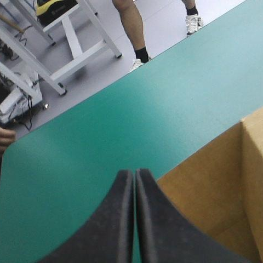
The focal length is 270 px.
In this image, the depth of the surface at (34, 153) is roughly 0.693 m.
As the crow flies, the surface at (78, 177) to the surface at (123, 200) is 0.490 m.
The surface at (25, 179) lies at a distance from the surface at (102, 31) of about 2.012 m.
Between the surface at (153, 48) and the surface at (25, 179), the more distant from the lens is the surface at (153, 48).
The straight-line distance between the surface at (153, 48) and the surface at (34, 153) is 1.847 m.
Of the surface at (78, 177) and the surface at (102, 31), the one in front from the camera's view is the surface at (78, 177).
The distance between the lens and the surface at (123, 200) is 0.091 m.
